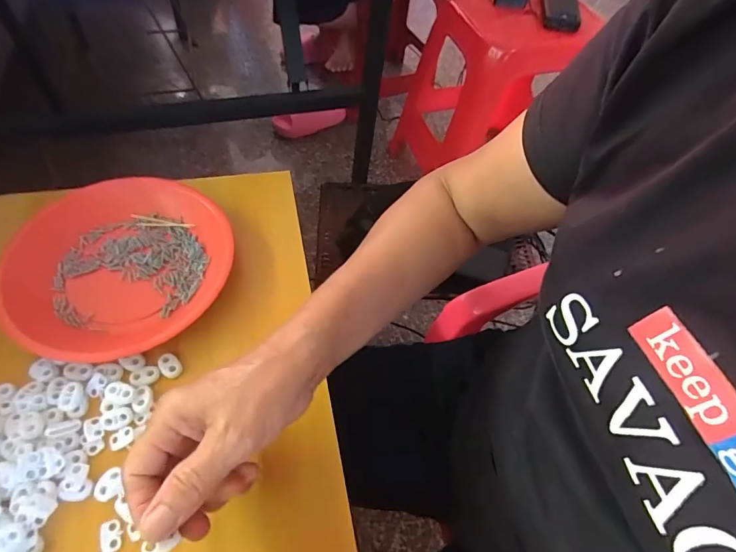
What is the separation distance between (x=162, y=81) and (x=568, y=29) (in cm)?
122.4

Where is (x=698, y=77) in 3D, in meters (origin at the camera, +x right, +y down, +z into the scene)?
(0.146, -0.088, 0.195)

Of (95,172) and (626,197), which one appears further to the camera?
(95,172)

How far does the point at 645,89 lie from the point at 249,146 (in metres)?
1.197

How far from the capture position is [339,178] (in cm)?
124.8

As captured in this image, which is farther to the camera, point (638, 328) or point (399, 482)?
point (399, 482)

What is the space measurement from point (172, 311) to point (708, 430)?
0.369 metres

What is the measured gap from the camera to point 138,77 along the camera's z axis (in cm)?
122.6

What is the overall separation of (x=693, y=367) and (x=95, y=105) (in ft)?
5.010

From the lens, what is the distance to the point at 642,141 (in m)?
0.213

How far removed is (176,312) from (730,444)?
0.367 m

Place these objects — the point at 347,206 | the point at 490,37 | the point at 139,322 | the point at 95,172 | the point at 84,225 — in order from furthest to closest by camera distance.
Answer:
the point at 95,172, the point at 490,37, the point at 347,206, the point at 84,225, the point at 139,322

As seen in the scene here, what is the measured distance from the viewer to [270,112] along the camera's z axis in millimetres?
651

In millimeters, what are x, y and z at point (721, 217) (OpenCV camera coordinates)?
(142, -24, 179)

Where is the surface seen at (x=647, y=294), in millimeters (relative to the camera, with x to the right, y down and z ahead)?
(129, 8, 203)

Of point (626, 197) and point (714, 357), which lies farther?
point (626, 197)

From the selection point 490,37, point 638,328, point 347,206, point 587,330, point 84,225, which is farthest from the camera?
point 490,37

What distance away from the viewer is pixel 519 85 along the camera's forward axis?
0.949 metres

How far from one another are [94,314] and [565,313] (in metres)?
0.369

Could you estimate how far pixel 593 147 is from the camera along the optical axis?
0.238 m

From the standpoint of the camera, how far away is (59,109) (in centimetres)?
120.9

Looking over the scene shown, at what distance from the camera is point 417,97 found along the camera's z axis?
1.203 m

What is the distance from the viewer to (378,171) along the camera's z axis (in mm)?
1269
